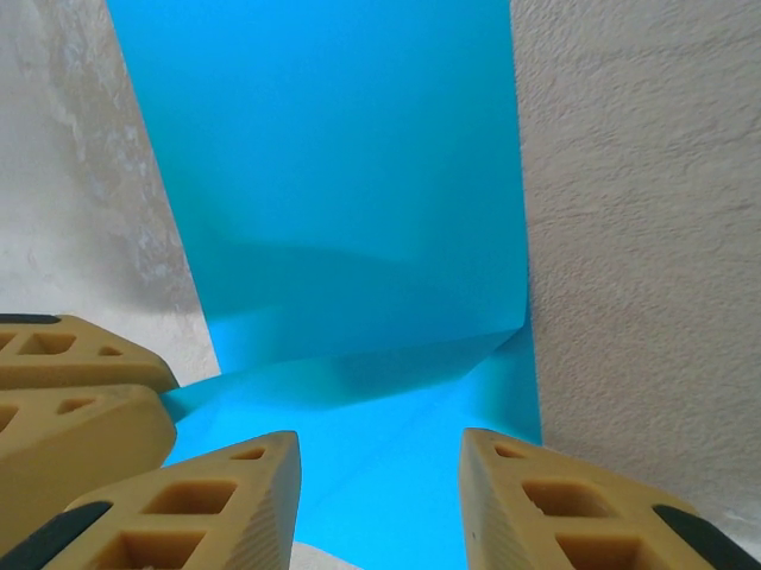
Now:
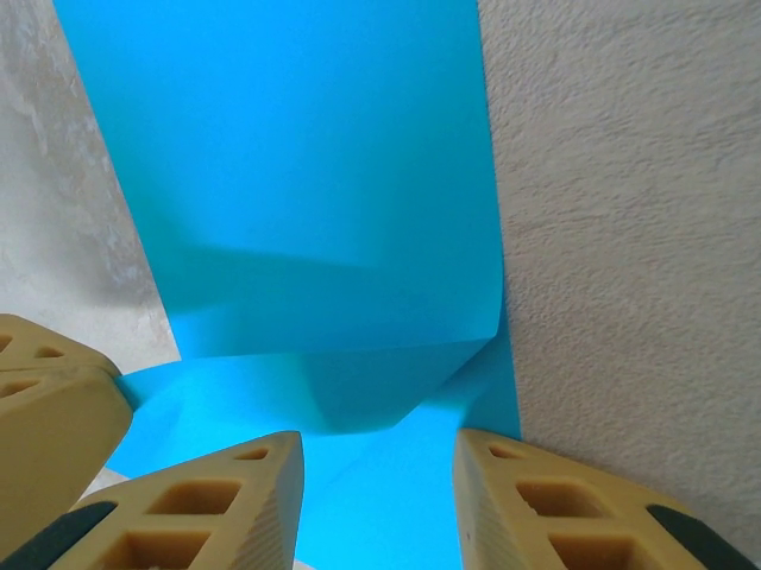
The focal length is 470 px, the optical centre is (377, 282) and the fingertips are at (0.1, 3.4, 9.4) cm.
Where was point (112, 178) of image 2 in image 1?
[149, 182]
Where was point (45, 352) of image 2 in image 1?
[107, 351]
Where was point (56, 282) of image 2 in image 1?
[82, 281]
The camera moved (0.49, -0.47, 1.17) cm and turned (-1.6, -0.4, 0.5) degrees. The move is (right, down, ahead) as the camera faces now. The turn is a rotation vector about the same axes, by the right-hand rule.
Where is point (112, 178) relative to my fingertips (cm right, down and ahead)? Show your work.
Same point in image 1: (149, 182)
Lens distortion: small
Without the rotation = (149, 182) rotated by (1.6, 0.4, -0.5) degrees = (151, 171)
Shift in x = 151 - 112 = 39 px
Pixels from centre = 151 - 377 = -226 px
Depth = (focal length * move right - pixels from centre * move ahead) / shift = (470 * 0.49 - (-226) * 1.17) / 39 = (230.3 - (-264.42)) / 39 = 494.72 / 39 = 12.7 cm
Right of the camera = (x - centre x) * depth / focal length = (112 - 377) * 12.7 / 470 = -7.2 cm
Down from the camera = (y - centre y) * depth / focal length = (178 - 282) * 12.7 / 470 = -2.8 cm
From the fingertips = (right, down, depth) - fingertips = (-7.2, -2.8, 12.7) - (0.1, 3.4, 9.4) = (-7.3, -6.2, 3.3) cm
Between the fingers? no
